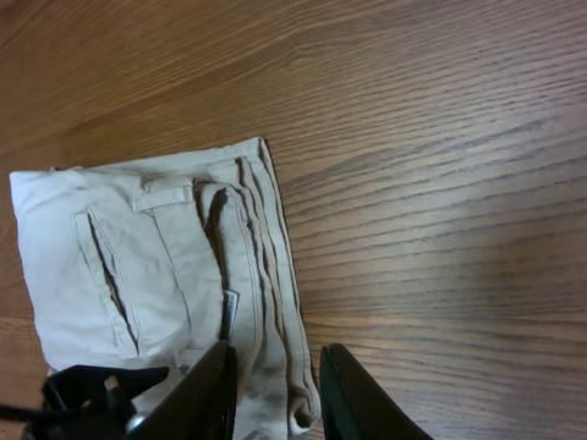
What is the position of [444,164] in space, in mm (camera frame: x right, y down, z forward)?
(100, -37, 267)

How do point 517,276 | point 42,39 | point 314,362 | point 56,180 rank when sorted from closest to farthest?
1. point 517,276
2. point 314,362
3. point 56,180
4. point 42,39

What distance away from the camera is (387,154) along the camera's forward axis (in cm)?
28.3

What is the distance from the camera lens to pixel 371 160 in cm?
28.7

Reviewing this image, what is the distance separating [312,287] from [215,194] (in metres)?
0.108

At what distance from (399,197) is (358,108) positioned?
0.232 feet

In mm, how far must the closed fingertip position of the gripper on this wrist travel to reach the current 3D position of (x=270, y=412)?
250

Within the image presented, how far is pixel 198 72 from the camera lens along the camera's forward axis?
1.133ft

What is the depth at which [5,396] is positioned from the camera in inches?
20.38

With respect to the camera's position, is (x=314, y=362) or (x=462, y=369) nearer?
(x=462, y=369)

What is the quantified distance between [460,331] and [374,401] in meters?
0.233

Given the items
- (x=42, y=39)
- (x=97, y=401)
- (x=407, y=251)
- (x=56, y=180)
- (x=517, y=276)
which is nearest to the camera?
(x=97, y=401)

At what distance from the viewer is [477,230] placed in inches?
10.29

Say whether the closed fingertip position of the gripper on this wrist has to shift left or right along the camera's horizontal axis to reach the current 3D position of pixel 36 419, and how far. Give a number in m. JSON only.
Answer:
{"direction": "left", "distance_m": 0.132}

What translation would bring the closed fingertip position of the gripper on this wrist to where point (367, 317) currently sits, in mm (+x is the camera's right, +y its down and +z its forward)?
(59, 38, 202)

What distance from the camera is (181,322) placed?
0.324m

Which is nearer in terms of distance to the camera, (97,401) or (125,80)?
(97,401)

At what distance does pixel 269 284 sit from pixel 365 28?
20.3 cm

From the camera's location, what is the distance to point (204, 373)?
0.243 ft

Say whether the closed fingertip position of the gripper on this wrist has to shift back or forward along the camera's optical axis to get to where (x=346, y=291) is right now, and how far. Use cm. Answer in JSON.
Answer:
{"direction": "forward", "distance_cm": 20.8}

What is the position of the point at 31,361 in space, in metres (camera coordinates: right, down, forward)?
(-0.333, 0.180, 0.487)

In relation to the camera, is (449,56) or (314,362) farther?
(314,362)

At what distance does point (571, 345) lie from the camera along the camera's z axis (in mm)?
244

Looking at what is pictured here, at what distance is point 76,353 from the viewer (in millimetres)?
368

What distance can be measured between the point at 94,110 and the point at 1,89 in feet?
0.578

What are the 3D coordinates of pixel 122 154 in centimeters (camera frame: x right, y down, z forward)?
(-17.2, -6.6, 39.2)

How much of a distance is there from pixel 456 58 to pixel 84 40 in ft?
1.197
